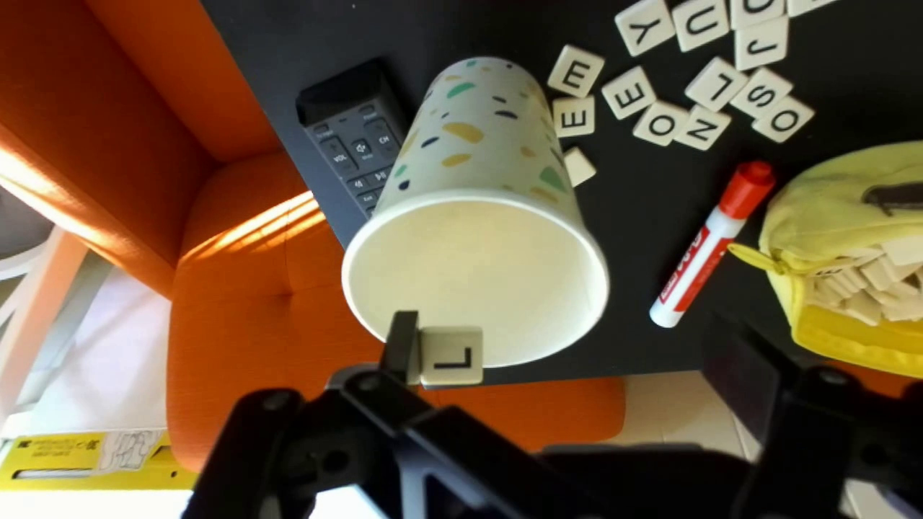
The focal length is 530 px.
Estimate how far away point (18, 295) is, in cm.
88.9
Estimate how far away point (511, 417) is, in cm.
55.9
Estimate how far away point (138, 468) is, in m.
0.776
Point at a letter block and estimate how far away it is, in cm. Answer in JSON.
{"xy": [451, 355], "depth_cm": 15.2}
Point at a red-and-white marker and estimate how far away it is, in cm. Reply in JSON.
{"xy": [709, 248], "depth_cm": 28.1}
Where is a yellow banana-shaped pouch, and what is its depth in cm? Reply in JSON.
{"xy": [828, 187], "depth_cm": 24.1}
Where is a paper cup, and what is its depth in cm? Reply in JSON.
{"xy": [471, 155], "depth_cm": 16.3}
